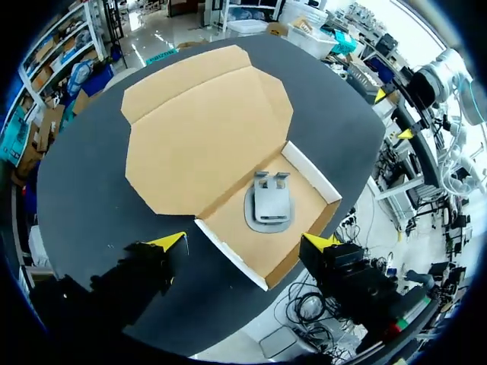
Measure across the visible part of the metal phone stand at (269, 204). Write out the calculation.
True span ≈ 9.4 cm
Edge pixels: (269, 174), (269, 233)
Apparent span = 233 - 174 = 59 px
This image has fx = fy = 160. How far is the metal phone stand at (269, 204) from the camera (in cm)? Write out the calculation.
Distance from the camera = focal length * true span / apparent span = 160 * 9.4 / 59 = 25.5 cm
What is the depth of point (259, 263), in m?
0.224
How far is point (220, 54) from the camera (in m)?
0.165
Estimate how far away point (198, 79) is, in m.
0.163
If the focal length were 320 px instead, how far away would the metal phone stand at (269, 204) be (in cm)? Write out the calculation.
Distance from the camera = focal length * true span / apparent span = 320 * 9.4 / 59 = 51.0 cm
